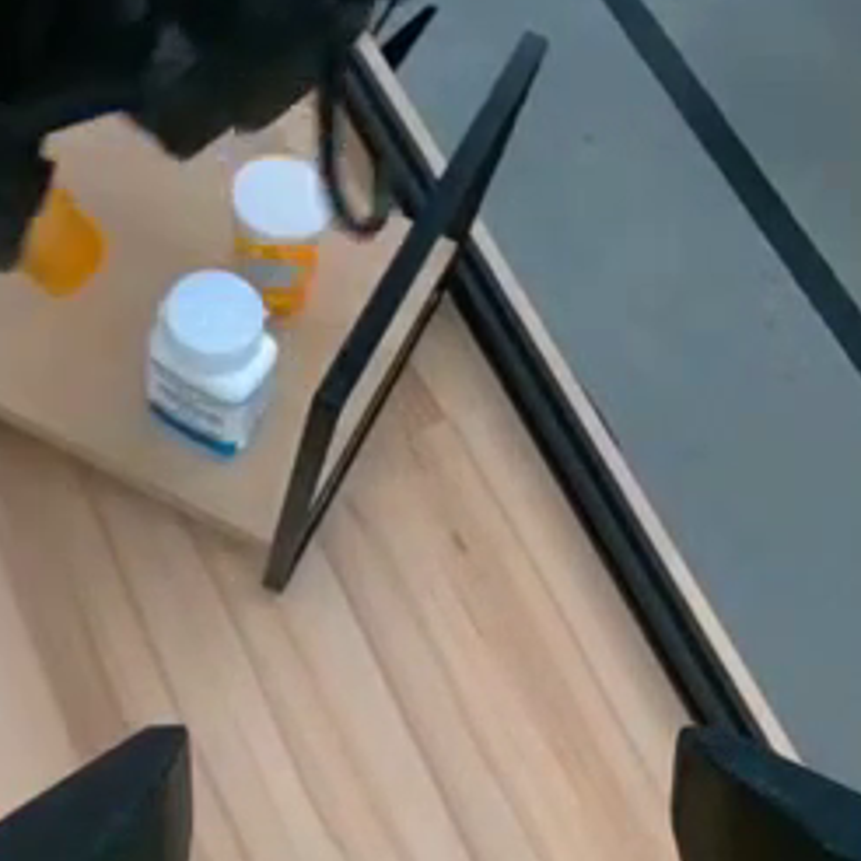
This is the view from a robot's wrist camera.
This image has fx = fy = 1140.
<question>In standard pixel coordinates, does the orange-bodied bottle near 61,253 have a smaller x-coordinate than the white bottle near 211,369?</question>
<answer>yes</answer>
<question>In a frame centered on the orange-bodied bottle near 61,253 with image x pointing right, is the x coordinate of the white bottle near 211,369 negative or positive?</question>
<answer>positive</answer>
